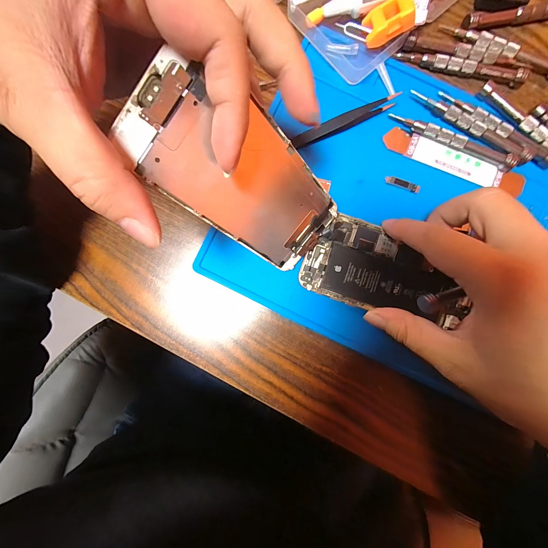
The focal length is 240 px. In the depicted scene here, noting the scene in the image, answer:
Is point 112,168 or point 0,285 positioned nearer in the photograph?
point 112,168

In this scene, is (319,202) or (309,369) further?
(309,369)

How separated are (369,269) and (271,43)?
5.96 inches

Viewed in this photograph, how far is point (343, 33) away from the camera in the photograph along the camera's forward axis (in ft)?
0.658

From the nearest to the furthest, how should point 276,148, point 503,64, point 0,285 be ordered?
point 276,148
point 0,285
point 503,64

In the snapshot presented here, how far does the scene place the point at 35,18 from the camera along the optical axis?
0.236 ft

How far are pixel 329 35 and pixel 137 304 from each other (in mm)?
272

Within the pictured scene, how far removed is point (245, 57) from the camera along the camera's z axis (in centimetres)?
9.1

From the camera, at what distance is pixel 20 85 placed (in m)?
0.077

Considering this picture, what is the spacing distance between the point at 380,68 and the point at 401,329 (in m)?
0.207

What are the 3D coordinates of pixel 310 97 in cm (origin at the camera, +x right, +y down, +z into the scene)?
(1.7, -8.2, 11.3)

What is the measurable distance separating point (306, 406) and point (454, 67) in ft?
0.984

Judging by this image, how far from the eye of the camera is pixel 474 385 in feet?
0.434

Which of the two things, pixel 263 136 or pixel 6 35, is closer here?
pixel 6 35

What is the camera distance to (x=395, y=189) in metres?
0.198

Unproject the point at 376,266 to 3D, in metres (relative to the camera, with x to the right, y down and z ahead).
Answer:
(0.081, -0.006, 0.193)

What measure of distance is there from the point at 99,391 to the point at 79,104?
18.98 inches

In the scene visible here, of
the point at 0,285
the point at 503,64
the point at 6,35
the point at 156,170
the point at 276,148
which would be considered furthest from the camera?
the point at 503,64

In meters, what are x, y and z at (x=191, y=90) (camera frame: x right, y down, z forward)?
(-0.035, -0.078, 0.103)

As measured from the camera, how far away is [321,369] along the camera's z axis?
0.197 meters

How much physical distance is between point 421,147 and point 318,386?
8.35 inches

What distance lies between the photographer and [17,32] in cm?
7.2

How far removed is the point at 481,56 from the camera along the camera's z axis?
0.197 metres
